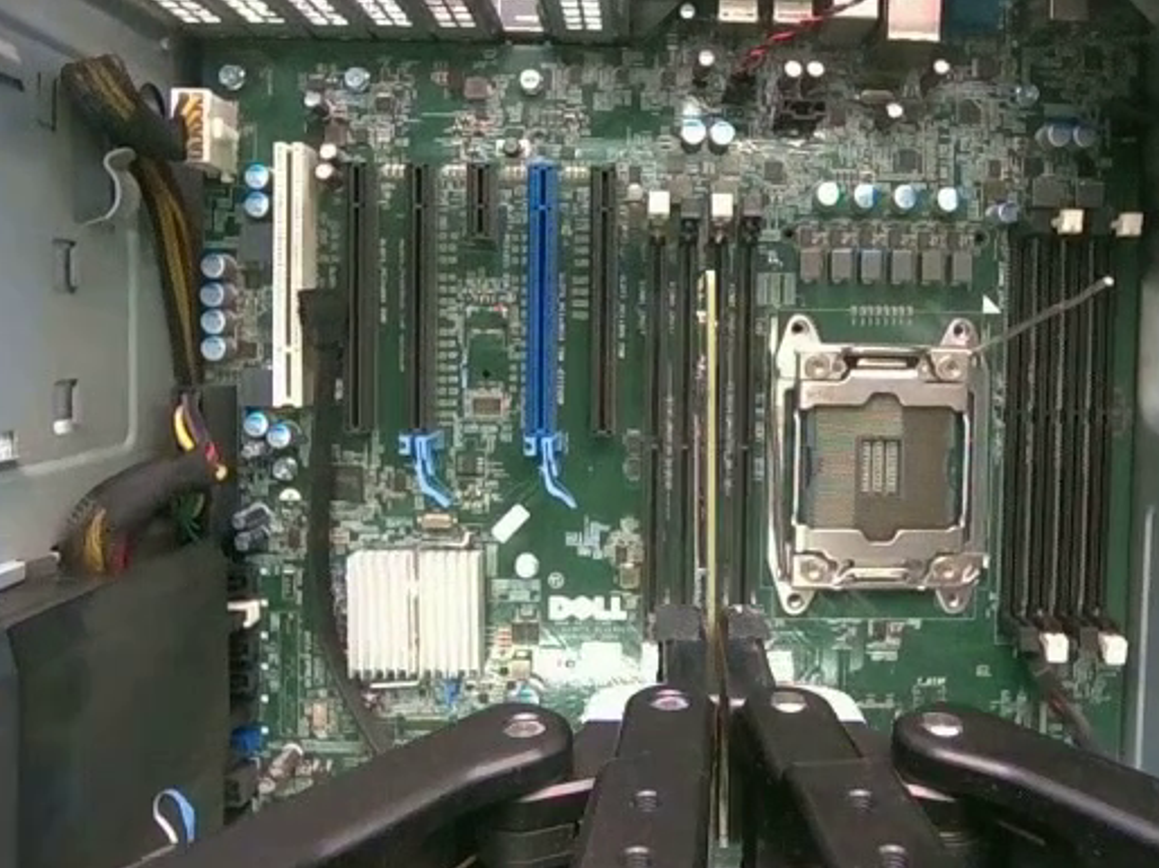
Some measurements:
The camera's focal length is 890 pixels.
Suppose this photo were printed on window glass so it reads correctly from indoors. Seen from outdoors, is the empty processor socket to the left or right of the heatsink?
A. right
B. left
B.
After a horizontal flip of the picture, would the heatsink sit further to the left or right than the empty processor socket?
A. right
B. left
A.
